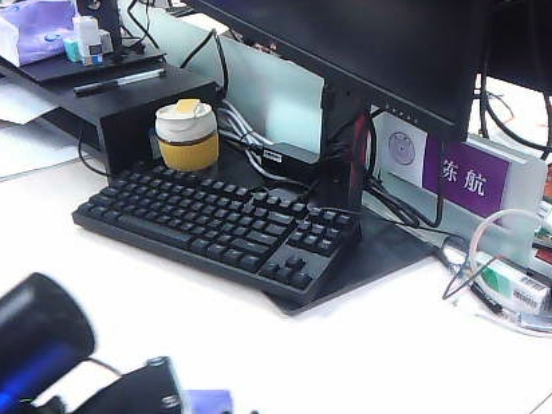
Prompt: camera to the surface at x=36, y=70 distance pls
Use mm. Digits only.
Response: 972

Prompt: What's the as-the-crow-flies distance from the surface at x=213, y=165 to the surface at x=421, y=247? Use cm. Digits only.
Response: 32.5

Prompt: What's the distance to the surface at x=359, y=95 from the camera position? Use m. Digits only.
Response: 0.515

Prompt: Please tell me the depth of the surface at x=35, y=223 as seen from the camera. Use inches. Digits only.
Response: 33.2

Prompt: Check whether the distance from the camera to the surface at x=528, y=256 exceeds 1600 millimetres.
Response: no

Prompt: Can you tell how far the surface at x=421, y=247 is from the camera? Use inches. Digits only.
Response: 29.4

